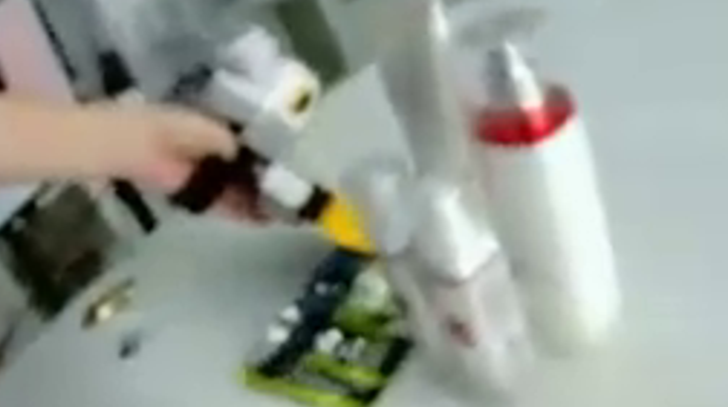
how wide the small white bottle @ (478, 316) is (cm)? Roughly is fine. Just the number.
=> 4
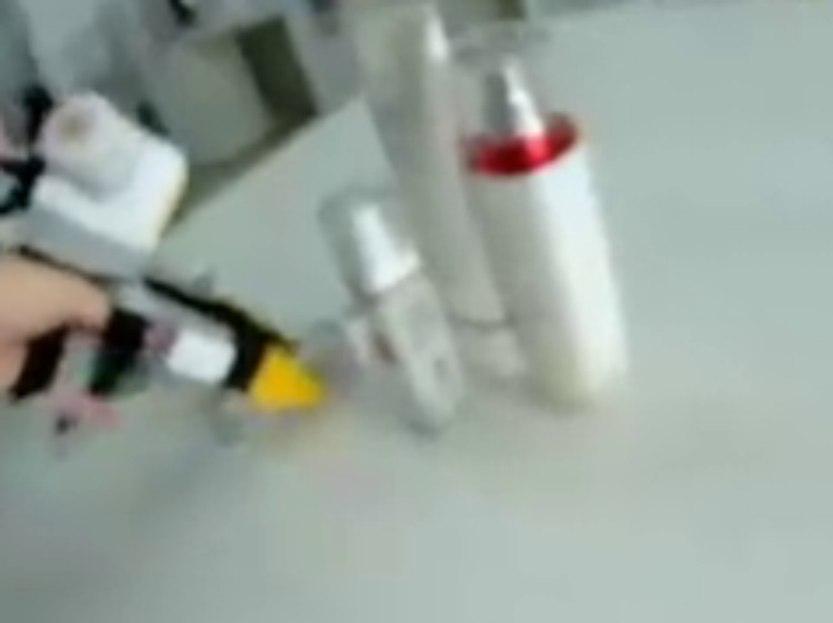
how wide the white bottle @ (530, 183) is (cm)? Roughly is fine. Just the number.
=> 5
